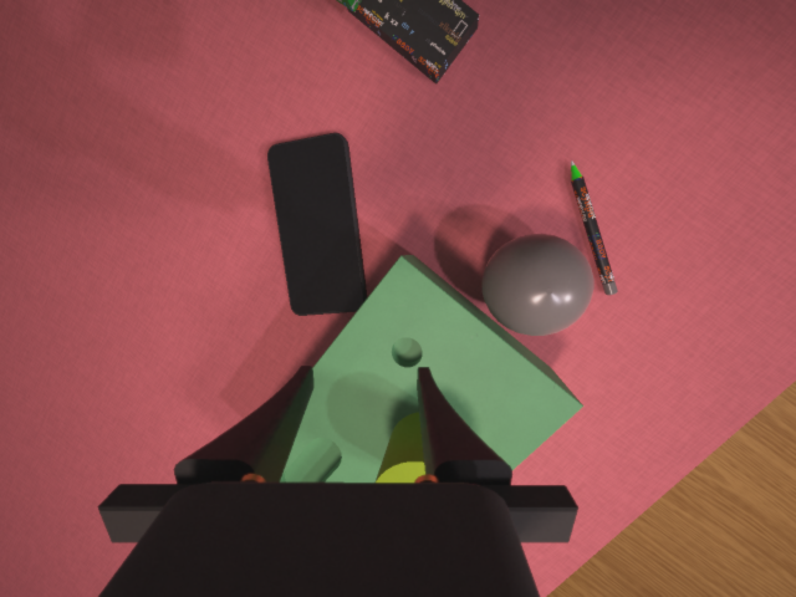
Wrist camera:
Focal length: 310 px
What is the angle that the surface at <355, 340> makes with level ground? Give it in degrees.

0

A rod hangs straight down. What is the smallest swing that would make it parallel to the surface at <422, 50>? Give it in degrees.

90

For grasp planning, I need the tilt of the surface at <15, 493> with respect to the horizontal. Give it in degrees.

0

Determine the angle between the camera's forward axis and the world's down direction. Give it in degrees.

13

